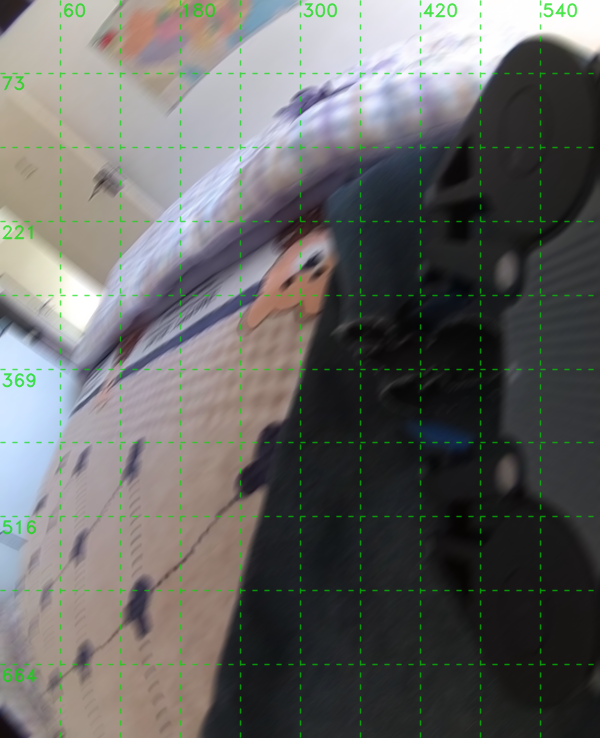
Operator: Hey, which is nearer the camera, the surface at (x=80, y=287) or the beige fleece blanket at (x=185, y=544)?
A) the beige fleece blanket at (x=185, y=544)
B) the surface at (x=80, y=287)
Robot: A
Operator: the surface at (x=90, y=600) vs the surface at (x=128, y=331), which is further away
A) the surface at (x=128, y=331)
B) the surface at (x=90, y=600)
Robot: A
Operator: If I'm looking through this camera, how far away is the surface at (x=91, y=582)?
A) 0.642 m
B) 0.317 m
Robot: B
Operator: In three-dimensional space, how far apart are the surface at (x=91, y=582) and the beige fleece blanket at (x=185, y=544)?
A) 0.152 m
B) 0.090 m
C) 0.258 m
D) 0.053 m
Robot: C
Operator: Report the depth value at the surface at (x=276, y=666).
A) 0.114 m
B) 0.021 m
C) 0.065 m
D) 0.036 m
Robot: A
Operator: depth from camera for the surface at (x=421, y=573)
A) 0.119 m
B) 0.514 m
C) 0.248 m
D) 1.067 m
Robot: A
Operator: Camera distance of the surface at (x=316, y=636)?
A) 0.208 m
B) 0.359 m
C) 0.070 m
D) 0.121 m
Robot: D
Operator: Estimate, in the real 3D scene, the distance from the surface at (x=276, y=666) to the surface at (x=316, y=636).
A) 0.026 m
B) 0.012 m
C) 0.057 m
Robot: A
